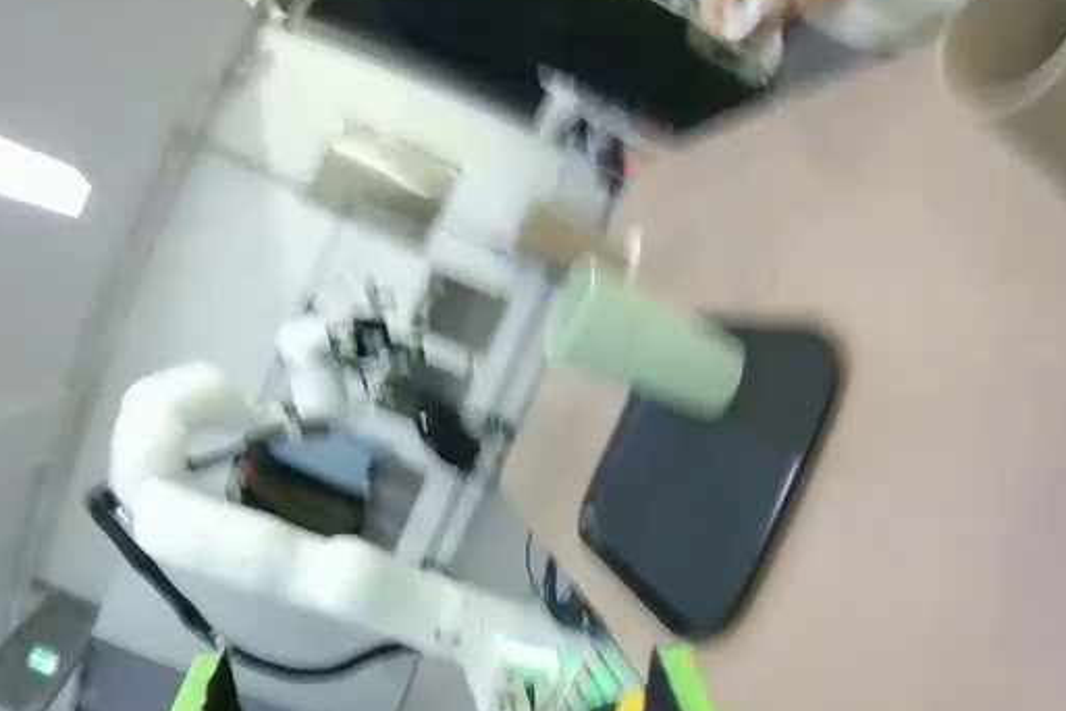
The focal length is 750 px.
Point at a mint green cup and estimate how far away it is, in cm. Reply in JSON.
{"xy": [624, 335], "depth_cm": 57.5}
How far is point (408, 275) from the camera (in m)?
4.245
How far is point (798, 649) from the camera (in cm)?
42.0
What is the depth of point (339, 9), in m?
3.961
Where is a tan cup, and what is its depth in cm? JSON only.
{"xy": [1013, 44], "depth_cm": 20.5}
